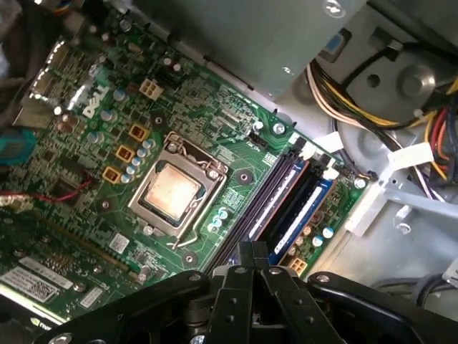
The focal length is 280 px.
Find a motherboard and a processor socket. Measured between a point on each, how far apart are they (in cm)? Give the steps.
Motherboard: at (154, 168), depth ≈ 20.5 cm
Processor socket: at (184, 179), depth ≈ 20.5 cm
Gap across the image ≈ 2.3 cm
Depth gap = 20.5 − 20.5 = 0.0 cm
Total distance = √(gap across the image² + depth gap²) = √(2.3² + 0.0²) = 2.3 cm
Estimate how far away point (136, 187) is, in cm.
20.8
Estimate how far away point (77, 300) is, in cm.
15.9
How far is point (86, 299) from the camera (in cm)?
16.3
